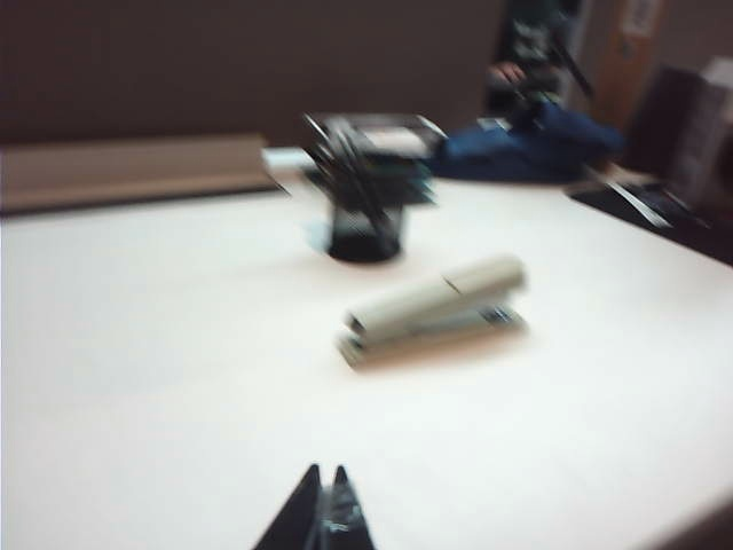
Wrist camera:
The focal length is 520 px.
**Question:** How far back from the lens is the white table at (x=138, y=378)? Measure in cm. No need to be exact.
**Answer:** Maybe 35 cm.

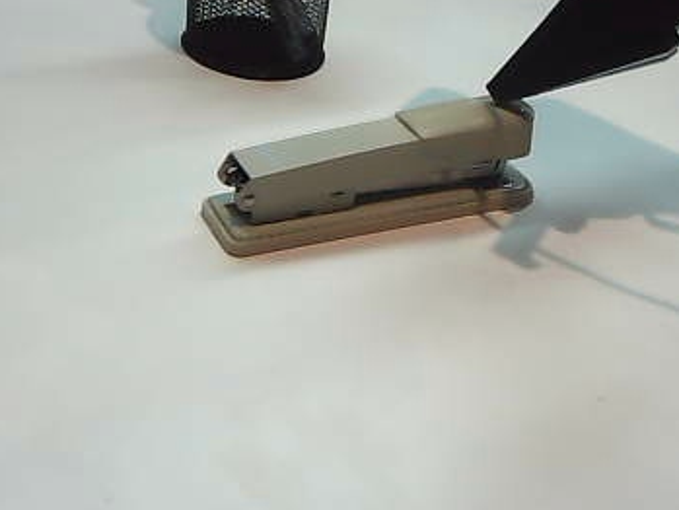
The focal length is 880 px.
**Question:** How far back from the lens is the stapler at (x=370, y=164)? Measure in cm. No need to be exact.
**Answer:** Maybe 37 cm.

